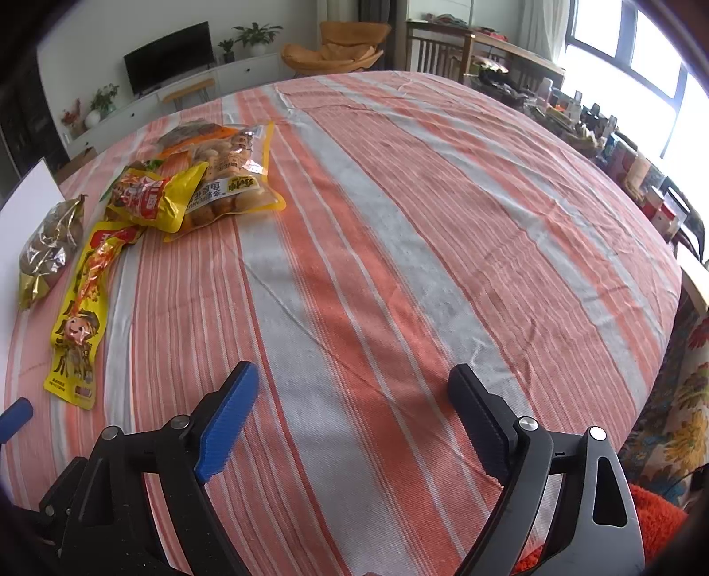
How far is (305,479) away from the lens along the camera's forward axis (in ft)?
0.299

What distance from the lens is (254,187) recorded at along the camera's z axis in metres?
0.170

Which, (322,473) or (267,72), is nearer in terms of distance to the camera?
(322,473)

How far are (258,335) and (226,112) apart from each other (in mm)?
393

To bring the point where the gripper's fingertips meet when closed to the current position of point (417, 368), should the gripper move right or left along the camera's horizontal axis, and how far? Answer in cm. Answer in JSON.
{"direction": "right", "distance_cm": 2.9}

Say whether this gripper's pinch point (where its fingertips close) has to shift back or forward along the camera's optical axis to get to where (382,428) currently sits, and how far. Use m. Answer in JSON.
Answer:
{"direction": "back", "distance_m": 0.025}

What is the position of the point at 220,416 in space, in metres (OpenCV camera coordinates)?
(-0.042, 0.039, 0.074)

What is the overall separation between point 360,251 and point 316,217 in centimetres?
4.1

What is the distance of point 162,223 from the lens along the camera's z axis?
0.155 m

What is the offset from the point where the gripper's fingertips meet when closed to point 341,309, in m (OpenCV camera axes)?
(-0.006, -0.029, 0.007)

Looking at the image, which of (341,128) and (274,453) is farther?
(341,128)

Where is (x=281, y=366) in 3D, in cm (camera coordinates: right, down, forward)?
(-3.2, 3.3, 11.9)

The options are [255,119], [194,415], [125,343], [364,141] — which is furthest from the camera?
[255,119]

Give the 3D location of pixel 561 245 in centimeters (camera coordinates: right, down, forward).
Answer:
(16.5, -3.7, 16.5)

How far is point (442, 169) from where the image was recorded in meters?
0.211

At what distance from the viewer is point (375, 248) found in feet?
0.520

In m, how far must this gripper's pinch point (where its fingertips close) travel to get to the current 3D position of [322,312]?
0.031

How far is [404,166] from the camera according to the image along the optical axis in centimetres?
21.0

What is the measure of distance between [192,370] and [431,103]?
1.435ft

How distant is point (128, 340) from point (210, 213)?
3.96 inches

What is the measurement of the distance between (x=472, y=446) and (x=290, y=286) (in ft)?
0.393

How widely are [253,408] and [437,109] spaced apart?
410 millimetres

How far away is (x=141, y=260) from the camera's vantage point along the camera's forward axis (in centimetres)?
15.8

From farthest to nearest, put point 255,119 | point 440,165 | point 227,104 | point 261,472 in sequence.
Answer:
point 227,104 → point 255,119 → point 440,165 → point 261,472

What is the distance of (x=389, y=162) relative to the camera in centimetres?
21.4

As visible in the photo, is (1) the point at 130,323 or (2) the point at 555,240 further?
(2) the point at 555,240

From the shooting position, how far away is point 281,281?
5.73 inches
